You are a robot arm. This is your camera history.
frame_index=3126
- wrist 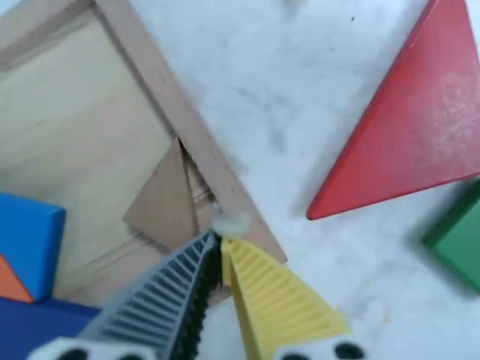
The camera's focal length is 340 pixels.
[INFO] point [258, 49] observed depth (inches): 4.9
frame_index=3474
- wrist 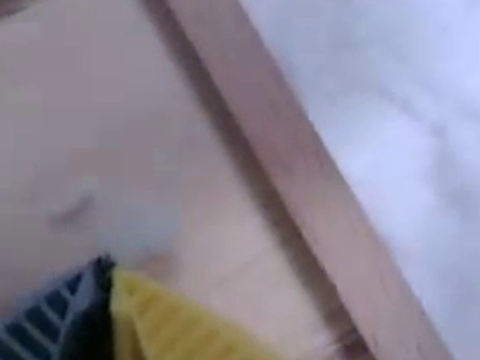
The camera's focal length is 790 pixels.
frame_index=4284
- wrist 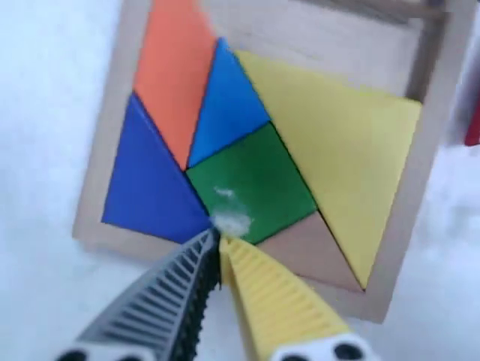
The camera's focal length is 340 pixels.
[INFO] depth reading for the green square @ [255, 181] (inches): 5.7
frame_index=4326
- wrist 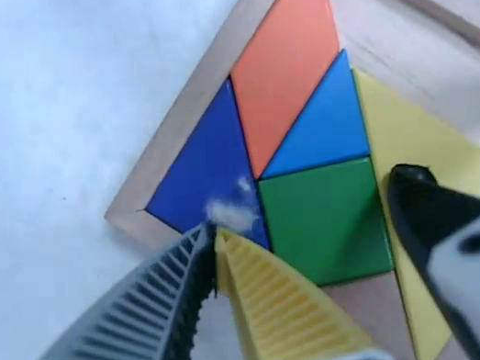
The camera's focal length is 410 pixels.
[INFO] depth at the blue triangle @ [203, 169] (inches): 5.4
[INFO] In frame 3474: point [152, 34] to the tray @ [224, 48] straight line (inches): 0.5
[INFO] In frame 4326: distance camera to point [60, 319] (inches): 5.6
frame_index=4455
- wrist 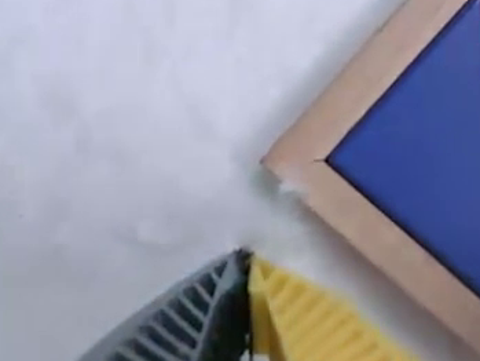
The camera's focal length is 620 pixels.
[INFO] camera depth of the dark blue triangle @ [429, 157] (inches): 5.2
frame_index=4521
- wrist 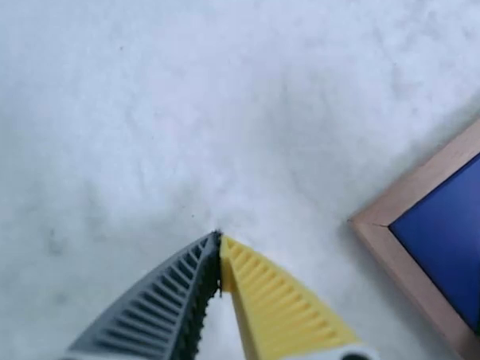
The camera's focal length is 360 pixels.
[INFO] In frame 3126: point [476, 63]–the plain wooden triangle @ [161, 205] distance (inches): 4.8
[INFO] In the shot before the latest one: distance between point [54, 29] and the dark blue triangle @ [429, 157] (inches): 3.5
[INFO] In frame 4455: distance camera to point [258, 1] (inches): 5.5
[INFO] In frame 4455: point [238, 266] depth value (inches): 5.0
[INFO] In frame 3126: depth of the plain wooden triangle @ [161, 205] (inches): 5.0
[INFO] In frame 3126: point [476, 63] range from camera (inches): 4.6
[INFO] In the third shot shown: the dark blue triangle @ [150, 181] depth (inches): 5.8
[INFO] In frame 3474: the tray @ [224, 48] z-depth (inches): 5.0
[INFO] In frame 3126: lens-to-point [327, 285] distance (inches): 5.1
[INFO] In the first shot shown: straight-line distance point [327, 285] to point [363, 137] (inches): 2.3
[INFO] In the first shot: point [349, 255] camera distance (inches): 5.1
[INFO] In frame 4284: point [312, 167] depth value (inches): 5.6
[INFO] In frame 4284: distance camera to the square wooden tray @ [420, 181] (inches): 5.5
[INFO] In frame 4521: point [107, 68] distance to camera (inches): 6.2
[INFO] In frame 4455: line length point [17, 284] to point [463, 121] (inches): 4.2
